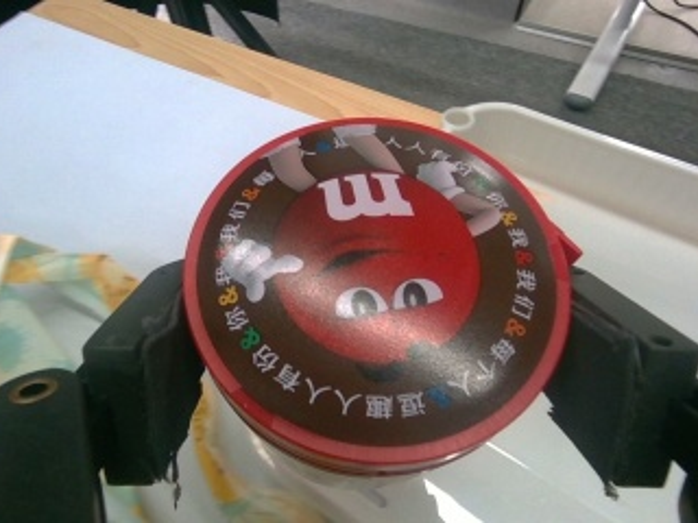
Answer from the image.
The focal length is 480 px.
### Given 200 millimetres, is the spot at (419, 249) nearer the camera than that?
Yes

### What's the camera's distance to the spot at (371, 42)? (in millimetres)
Around 1456 millimetres

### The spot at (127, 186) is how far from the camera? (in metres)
Around 0.279 metres

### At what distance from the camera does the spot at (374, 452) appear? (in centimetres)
Around 6.4 centimetres

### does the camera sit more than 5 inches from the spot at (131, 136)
Yes

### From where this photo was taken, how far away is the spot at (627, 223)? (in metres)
Around 0.248 metres

